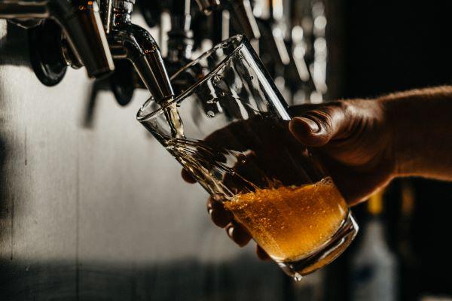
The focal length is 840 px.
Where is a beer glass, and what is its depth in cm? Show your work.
Pixel: (252, 157)
Endpoints: (184, 67), (329, 261)
Span in pixels = sqrt((329 - 184)^2 + (261 - 67)^2) = 242 px
Real span: about 15.0 cm
Distance from the camera = focal length * real span / span in pixels = 840 * 15.0 / 242 = 52.1 cm
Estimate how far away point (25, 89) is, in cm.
52.4
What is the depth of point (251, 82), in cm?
51.5
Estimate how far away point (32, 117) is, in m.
0.532
